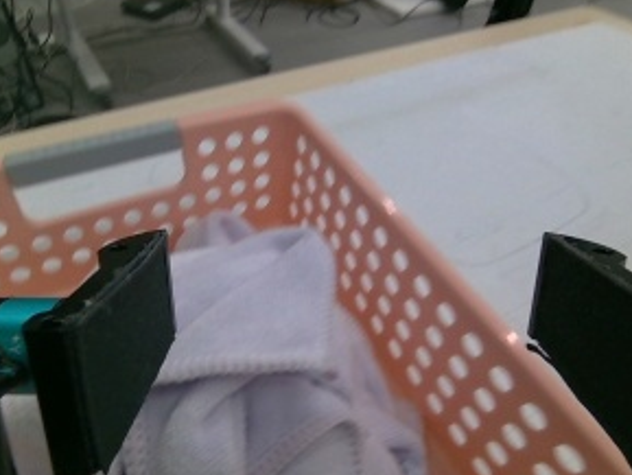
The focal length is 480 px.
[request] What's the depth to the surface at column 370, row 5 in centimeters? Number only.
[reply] 230.1
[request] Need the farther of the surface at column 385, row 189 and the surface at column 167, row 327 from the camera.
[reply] surface at column 385, row 189
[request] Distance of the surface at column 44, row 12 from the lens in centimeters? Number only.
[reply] 191.4
